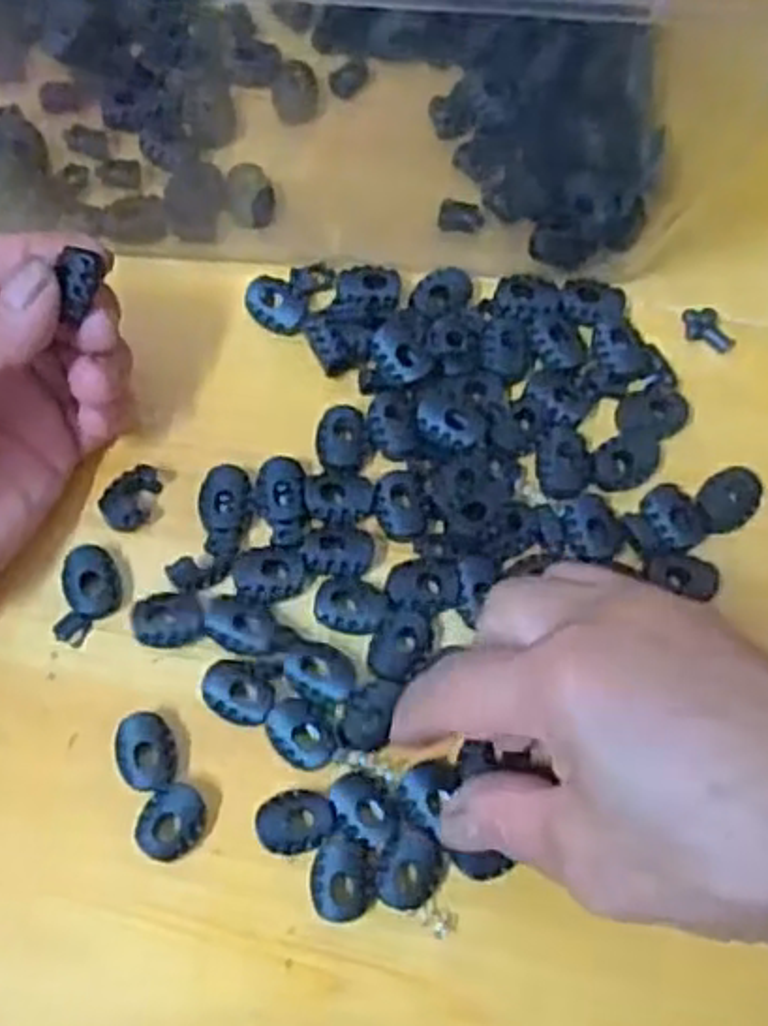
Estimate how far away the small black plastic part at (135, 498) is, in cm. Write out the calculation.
Edges: (135, 466), (135, 531)
Physical size ≈ 2.1 cm
Apparent size = 531 - 466 = 65 px
Focal length ≈ 1100 px
Distance = focal length · physical size / apparent size = 1100 · 2.1 / 65 = 35.5 cm
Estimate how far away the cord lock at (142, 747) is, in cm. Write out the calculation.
Edges: (146, 711), (146, 792)
Physical size ≈ 2.4 cm
Apparent size = 792 - 711 = 81 px
Distance = focal length · physical size / apparent size = 1100 · 2.4 / 81 = 32.6 cm
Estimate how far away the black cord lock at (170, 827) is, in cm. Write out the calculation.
Edges: (172, 783), (172, 862)
Physical size ≈ 2.3 cm
Apparent size = 862 - 783 = 79 px
Distance = focal length · physical size / apparent size = 1100 · 2.3 / 79 = 32.0 cm
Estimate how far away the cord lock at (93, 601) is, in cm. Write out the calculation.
Edges: (91, 543), (78, 646)
Physical size ≈ 3.2 cm
Apparent size = √((91 - 78)² + (646 - 543)²) = 104 px
Distance = focal length · physical size / apparent size = 1100 · 3.2 / 104 = 33.8 cm
